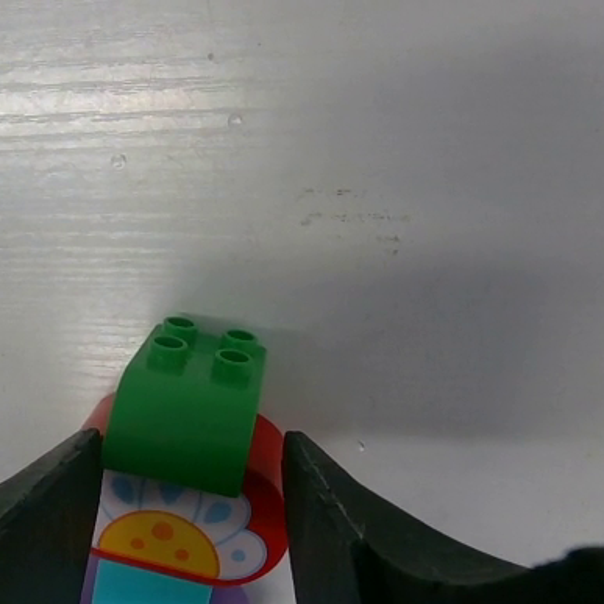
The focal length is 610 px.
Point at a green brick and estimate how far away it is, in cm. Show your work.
Pixel: (180, 426)
Edge pixels: (119, 386), (255, 417)
Size in the image = √((255 − 119)² + (417 − 386)²) = 139 px
Real size ≈ 3.0 cm
Distance from the camera = focal length × real size ÷ size in the image = 610 × 3.0 ÷ 139 = 13.2 cm
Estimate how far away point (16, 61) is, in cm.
14.5
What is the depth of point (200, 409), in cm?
13.3
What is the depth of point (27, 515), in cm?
9.3
